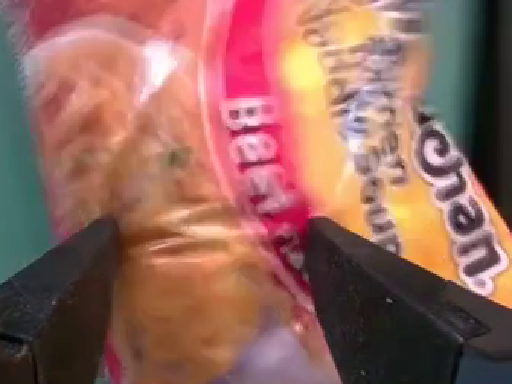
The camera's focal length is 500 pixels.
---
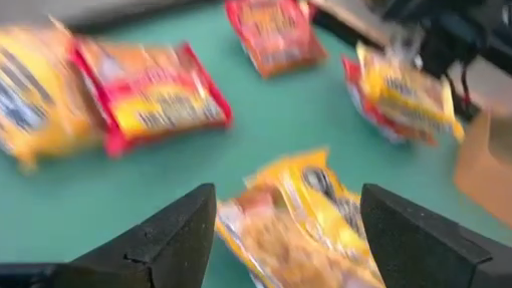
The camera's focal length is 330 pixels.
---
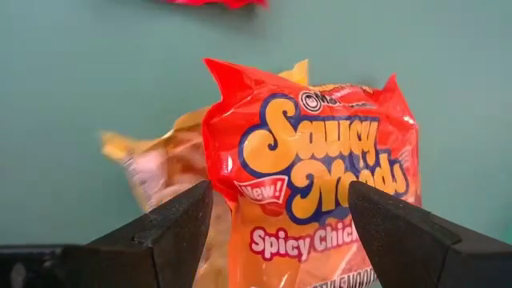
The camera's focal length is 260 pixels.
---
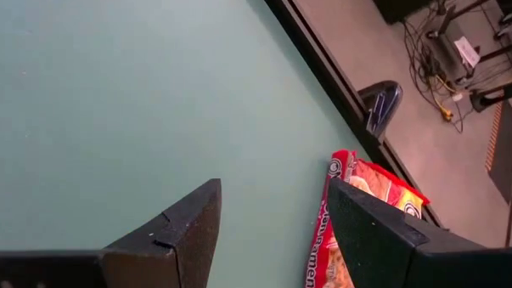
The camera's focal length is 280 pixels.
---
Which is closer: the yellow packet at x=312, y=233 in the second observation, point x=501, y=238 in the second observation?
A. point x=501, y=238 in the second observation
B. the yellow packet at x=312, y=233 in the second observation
B.
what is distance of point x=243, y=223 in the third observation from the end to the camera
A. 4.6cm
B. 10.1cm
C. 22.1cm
C.
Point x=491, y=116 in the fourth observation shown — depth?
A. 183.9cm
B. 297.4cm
B.
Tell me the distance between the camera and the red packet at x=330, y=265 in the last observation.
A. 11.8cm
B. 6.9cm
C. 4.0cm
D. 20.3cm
D.
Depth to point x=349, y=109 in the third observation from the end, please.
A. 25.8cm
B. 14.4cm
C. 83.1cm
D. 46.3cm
D.
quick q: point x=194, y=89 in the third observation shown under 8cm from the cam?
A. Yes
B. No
B.
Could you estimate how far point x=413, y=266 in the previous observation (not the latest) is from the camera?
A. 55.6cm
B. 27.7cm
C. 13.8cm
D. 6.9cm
D.
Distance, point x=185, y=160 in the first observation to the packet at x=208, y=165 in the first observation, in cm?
0.5cm
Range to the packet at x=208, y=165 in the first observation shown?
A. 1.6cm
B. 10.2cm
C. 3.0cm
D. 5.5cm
B.
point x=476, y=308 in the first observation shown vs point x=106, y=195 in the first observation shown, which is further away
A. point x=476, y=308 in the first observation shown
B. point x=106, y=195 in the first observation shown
B.
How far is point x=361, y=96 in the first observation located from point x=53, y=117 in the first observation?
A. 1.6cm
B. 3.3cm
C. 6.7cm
C.
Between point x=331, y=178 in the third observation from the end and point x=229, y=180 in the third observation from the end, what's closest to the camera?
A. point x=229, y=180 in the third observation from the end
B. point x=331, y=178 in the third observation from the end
B.
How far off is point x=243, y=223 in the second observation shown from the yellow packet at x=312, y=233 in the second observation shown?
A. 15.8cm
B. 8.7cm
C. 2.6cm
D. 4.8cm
D.
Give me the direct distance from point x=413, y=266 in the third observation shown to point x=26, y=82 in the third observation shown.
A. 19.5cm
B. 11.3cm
A.
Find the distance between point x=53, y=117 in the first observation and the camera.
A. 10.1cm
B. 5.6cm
A.
